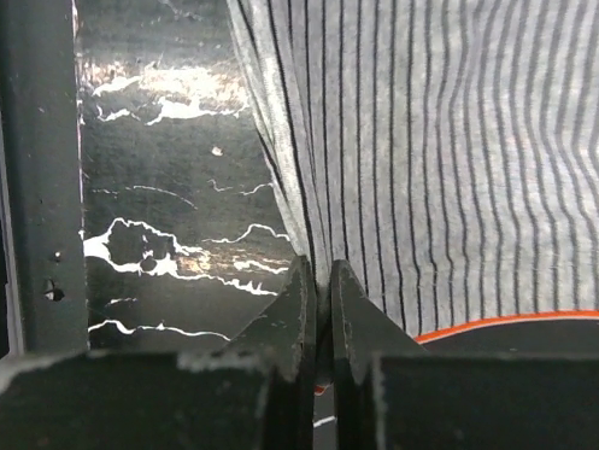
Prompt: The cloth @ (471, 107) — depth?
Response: That's 164 millimetres.

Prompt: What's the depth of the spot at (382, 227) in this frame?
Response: Looks like 179 millimetres.

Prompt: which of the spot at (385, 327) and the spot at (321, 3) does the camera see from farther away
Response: The spot at (321, 3) is further away.

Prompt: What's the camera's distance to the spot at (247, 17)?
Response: I'd say 159 millimetres.

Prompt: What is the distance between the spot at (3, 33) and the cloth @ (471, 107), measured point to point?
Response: Straight line: 177 millimetres.

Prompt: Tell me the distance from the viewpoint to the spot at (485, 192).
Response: It's about 172 millimetres away.

